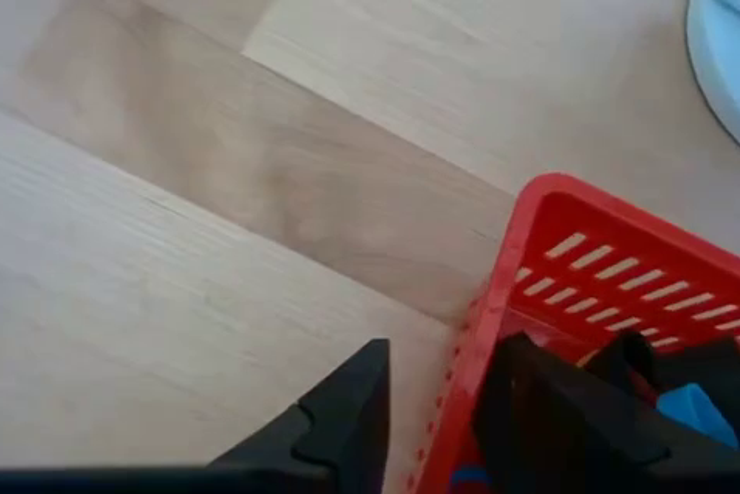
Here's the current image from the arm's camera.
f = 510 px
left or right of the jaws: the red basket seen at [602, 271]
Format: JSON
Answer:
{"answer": "right"}
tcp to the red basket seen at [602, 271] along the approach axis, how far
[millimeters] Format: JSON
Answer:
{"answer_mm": 20}
